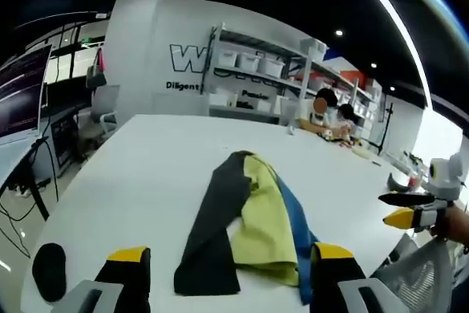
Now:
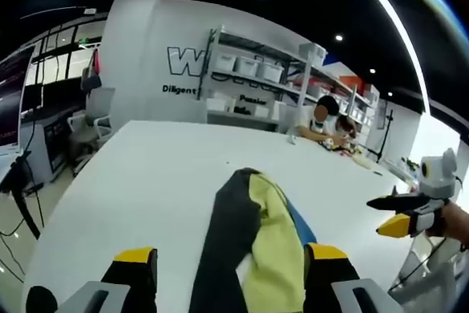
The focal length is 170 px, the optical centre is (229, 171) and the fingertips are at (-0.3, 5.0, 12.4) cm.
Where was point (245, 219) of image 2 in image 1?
[238, 191]
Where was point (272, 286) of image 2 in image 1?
[257, 241]
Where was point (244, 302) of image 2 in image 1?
[231, 254]
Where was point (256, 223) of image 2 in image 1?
[247, 192]
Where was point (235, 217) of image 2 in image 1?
[228, 188]
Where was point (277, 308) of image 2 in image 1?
[260, 258]
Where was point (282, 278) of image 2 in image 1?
[266, 234]
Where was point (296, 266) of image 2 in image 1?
[279, 225]
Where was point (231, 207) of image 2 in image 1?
[226, 182]
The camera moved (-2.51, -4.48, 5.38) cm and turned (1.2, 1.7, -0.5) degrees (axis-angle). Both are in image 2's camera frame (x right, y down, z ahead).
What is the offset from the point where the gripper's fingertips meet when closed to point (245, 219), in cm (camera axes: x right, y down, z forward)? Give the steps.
In image 1: (238, 191)
Lens distortion: too large to triangulate
Depth ~ 31.9 cm
Right of the camera ~ 3.1 cm
Down from the camera ~ 9.4 cm
Offset = (right, down, depth) - fingertips = (3.1, 9.4, 31.9) - (-0.3, 5.0, 12.4) = (3.4, 4.4, 19.5) cm
Between the fingers? no
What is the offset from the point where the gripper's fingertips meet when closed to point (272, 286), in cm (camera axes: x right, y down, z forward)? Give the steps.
In image 1: (257, 241)
Lens distortion: too large to triangulate
Depth ~ 19.4 cm
Right of the camera ~ 6.2 cm
Down from the camera ~ 16.3 cm
Offset = (right, down, depth) - fingertips = (6.2, 16.3, 19.4) - (-0.3, 5.0, 12.4) = (6.5, 11.3, 7.0) cm
Between the fingers? no
